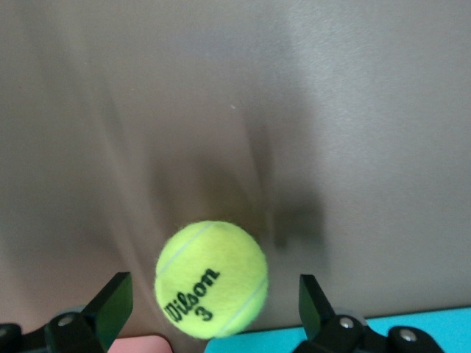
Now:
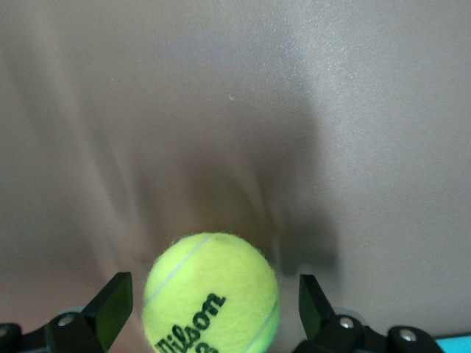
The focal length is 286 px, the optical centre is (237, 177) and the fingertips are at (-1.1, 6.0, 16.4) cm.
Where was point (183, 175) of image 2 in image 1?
[190, 169]
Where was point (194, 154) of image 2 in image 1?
[199, 150]
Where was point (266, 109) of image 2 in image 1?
[262, 104]
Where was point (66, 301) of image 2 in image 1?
[88, 280]
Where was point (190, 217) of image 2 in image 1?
[196, 205]
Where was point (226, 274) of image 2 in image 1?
[221, 254]
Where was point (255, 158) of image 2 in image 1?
[252, 151]
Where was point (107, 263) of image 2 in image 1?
[125, 245]
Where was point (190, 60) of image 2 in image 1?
[195, 56]
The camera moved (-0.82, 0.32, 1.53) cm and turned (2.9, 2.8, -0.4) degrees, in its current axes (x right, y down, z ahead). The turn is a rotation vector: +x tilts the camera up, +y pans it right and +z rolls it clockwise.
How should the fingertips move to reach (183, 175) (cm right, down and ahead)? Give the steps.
In image 1: (190, 169)
Lens distortion: small
With the camera's turn undone = (190, 169) rotated by (-2.9, -2.8, 0.4) degrees = (176, 183)
Parallax in y = 183 - 175 = 8 px, too small to triangulate
Depth: about 16.2 cm
Right of the camera = (x - centre x) * depth / focal length = (183 - 237) * 16.2 / 286 = -3.1 cm
Down from the camera = (y - centre y) * depth / focal length = (175 - 177) * 16.2 / 286 = -0.1 cm
Offset = (right, down, depth) - fingertips = (-3.1, -0.1, 16.2) - (-1.1, 6.0, 16.4) = (-2.0, -6.1, -0.2) cm
Is that point where the fingertips would close? no
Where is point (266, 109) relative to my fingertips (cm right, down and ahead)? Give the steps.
In image 1: (262, 104)
Lens distortion: small
With the camera's turn undone = (262, 104) rotated by (-2.9, -2.8, 0.4) degrees = (248, 120)
Parallax in x = 248 - 266 = -18 px
Pixels from centre = 248 - 237 = 11 px
Depth = (focal length * move right - pixels from centre * move ahead) / parallax = (286 * (-0.82) - 11 * 1.53) / (-18) = (-234.52 - 16.83) / (-18) = -251.35 / (-18) = 14.0 cm
Right of the camera = (x - centre x) * depth / focal length = (266 - 237) * 14.0 / 286 = 1.4 cm
Down from the camera = (y - centre y) * depth / focal length = (109 - 177) * 14.0 / 286 = -3.3 cm
Offset = (right, down, depth) - fingertips = (1.4, -3.3, 14.0) - (-1.1, 6.0, 16.4) = (2.5, -9.3, -2.4) cm
Is that point where the fingertips would close? no
